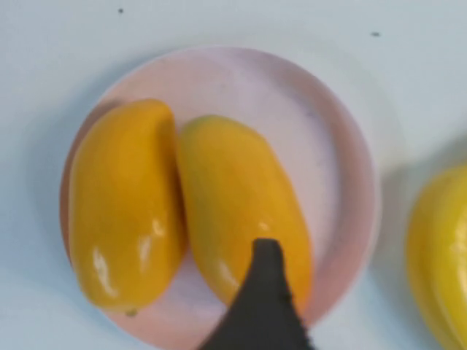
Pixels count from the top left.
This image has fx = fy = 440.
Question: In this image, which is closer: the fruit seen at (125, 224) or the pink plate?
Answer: the fruit

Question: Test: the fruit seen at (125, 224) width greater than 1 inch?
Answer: yes

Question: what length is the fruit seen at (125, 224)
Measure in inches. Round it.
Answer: approximately 4 inches

